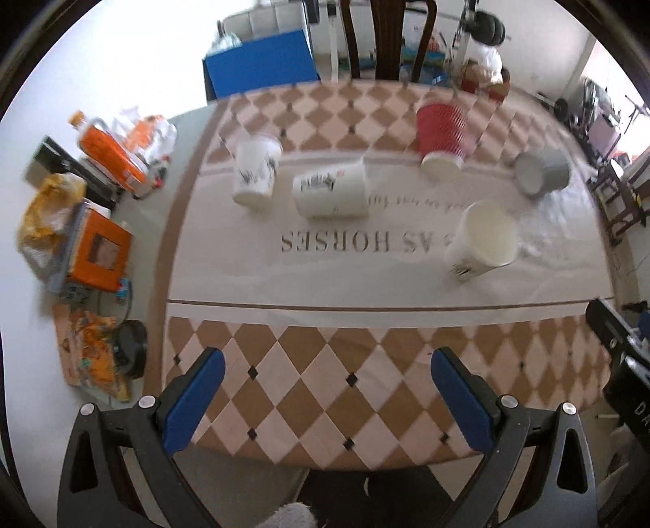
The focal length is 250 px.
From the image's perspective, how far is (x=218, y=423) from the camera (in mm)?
264

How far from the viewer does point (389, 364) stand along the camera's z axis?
273mm

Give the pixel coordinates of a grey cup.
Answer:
(542, 171)

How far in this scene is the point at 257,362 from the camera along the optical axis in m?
0.286

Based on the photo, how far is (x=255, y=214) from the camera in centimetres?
34.4

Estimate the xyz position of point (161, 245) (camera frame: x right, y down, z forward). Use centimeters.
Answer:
(-27.1, -4.9, 34.4)

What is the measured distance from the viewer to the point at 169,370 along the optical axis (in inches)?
11.37

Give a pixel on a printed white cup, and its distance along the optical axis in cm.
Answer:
(331, 191), 27.8 cm

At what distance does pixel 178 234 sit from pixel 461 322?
1.422ft

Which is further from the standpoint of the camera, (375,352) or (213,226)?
(213,226)

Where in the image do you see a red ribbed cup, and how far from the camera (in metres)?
(441, 136), 0.286 metres

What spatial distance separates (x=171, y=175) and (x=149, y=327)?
0.963 feet

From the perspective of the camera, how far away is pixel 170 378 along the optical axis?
0.935 ft

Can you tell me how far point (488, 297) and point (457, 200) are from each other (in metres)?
0.149

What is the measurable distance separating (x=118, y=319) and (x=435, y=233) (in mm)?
532

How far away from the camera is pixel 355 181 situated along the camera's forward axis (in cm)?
26.8

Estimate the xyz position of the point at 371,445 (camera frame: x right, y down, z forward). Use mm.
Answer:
(53, 205, 245)

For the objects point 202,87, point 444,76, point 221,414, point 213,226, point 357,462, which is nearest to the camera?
point 357,462

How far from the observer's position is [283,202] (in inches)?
13.58
